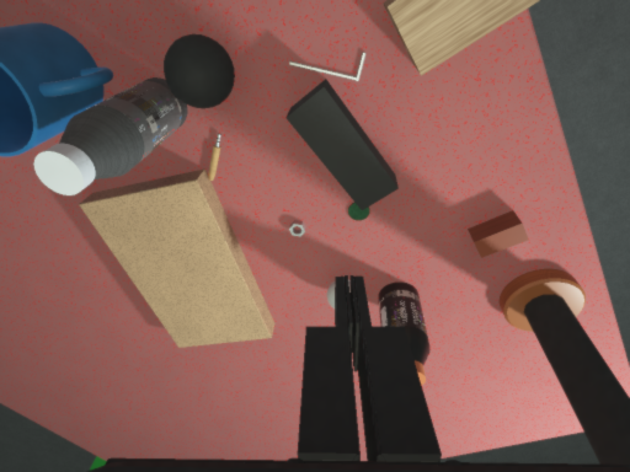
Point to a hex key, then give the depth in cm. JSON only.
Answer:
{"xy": [331, 71], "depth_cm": 32.2}

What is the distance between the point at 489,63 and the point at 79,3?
1.148 ft

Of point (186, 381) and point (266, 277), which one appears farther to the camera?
point (186, 381)

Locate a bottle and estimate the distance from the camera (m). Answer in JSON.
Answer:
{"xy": [111, 137], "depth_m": 0.251}

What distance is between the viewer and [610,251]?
1.42 m

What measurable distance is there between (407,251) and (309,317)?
170 mm

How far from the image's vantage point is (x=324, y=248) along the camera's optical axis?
438 mm

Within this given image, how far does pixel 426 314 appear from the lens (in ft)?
1.60

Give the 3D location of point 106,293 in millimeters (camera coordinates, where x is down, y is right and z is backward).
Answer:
(80, -292, -513)

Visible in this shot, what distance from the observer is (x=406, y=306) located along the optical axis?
42.4 cm

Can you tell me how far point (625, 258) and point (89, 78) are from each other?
1.81 m

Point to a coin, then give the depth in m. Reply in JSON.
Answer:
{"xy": [358, 214], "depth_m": 0.404}

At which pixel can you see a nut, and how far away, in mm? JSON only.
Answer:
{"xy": [297, 231], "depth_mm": 423}

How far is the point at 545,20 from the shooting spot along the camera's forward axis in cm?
100.6

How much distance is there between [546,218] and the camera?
39.1 cm

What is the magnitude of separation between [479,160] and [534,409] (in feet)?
1.53

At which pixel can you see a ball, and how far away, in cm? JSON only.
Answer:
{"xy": [198, 71], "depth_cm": 28.1}

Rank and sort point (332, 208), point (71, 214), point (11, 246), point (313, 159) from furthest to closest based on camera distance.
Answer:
point (11, 246), point (71, 214), point (332, 208), point (313, 159)

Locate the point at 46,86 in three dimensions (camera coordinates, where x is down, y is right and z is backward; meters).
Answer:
(-0.111, -0.199, -0.272)

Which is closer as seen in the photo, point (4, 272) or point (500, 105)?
point (500, 105)

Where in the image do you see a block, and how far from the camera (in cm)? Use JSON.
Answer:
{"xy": [342, 145], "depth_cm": 33.0}

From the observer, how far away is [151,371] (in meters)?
0.62

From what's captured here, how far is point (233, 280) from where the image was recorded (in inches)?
17.41
